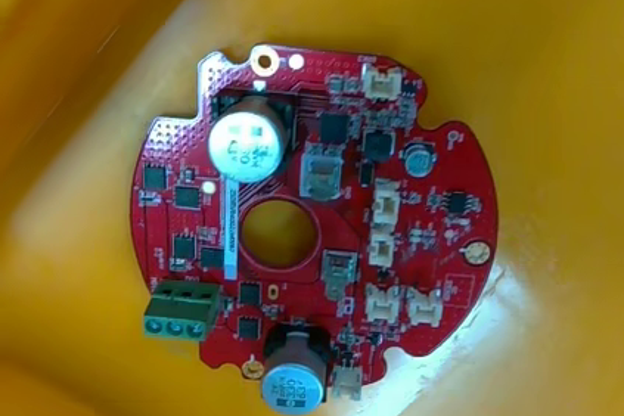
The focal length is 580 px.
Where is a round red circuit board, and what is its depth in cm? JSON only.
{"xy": [427, 216], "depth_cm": 14.0}
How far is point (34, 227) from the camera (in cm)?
14.5
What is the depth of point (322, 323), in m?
0.152
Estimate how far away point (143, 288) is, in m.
0.155
